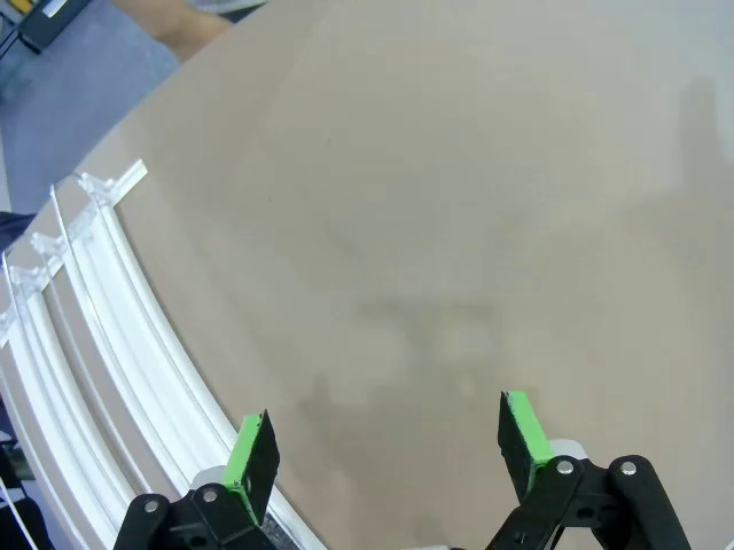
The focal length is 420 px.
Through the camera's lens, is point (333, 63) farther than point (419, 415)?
Yes

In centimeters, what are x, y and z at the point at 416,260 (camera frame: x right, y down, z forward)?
(3.0, -1.3, 25.1)

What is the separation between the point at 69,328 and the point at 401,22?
360 millimetres

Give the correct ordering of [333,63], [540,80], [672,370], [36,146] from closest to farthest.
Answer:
[672,370] → [540,80] → [333,63] → [36,146]

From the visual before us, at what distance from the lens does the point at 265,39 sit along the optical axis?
0.964 feet

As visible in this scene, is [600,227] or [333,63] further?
[333,63]

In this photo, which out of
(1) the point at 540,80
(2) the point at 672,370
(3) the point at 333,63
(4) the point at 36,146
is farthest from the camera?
(4) the point at 36,146

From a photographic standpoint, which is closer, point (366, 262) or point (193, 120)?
point (366, 262)

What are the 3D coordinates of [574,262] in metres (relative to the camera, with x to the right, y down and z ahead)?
(0.127, -0.011, 0.236)

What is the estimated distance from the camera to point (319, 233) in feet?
0.862

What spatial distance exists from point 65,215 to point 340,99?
0.259 meters

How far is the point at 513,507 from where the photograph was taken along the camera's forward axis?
0.220m

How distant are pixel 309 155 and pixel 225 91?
0.325 ft

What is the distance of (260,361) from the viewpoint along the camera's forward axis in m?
0.257

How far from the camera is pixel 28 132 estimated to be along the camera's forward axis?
129.8cm

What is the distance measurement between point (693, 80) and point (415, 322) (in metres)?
0.303

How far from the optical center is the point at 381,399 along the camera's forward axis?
243 millimetres

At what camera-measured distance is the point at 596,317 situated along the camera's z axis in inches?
9.01

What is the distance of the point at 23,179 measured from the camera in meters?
1.254

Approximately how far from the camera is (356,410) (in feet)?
0.800

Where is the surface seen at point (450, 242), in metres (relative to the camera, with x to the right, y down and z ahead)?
(0.050, -0.024, 0.249)

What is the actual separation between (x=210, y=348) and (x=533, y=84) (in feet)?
0.947

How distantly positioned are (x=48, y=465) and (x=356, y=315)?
31.4 centimetres
